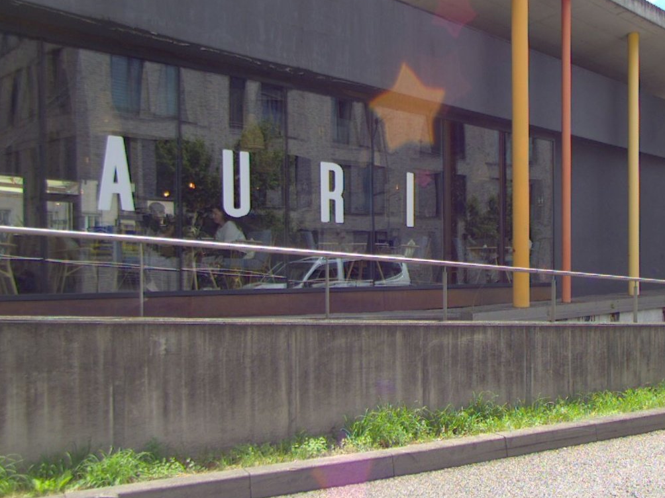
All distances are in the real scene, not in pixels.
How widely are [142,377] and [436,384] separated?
249 centimetres

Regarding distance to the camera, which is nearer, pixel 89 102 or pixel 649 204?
pixel 89 102

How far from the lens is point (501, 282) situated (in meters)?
11.9

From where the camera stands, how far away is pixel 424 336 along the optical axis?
222 inches

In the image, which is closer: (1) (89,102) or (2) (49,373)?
(2) (49,373)

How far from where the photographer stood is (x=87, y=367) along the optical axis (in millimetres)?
4466

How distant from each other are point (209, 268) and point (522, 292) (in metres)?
5.10

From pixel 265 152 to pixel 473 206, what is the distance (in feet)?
18.0

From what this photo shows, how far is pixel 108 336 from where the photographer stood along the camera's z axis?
4509 mm

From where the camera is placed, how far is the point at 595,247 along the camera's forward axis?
45.5 feet

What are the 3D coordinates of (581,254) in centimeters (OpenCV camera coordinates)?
(540, 12, 1364)

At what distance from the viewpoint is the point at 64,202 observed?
60.9ft

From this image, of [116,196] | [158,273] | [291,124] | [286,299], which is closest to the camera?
[116,196]

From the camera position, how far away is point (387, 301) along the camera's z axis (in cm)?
1020

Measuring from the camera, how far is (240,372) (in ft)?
16.0

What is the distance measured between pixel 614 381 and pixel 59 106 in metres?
8.95

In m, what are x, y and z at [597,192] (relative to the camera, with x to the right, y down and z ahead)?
(5.90, -1.21, 14.03)

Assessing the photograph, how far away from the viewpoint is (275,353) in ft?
16.4

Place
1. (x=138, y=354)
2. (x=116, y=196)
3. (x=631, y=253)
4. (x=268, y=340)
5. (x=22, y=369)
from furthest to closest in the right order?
(x=631, y=253) → (x=116, y=196) → (x=268, y=340) → (x=138, y=354) → (x=22, y=369)

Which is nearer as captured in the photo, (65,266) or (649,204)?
(65,266)

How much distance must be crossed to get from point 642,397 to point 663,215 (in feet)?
35.7

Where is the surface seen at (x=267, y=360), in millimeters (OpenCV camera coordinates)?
(-476, 813, 4991)

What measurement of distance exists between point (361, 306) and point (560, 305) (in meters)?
3.78
